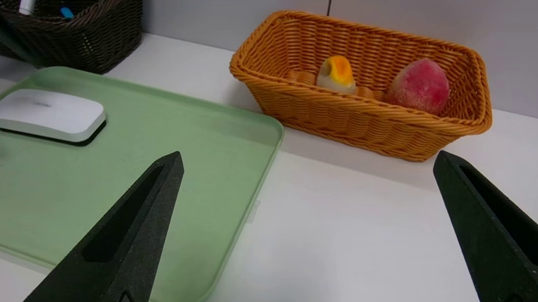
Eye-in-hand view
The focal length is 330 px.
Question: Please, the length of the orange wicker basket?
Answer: Approx. 29.1 centimetres.

